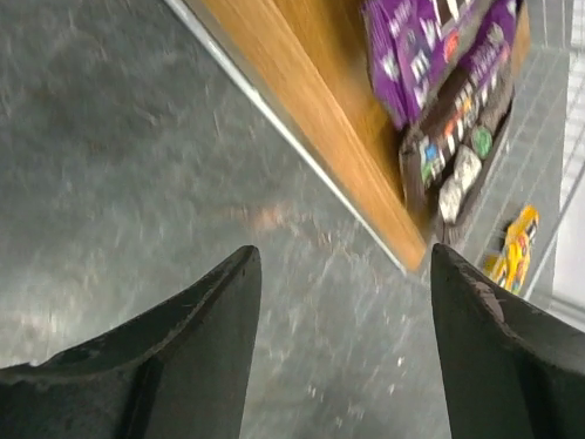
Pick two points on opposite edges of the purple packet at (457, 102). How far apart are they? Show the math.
Actual size ≈ 11.0 cm
Edges: (404, 185), (521, 4)
Size in pixels = √((521 - 404)² + (185 - 4)²) = 216 px
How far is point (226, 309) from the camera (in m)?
0.106
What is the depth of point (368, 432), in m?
0.388
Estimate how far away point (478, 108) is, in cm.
27.3
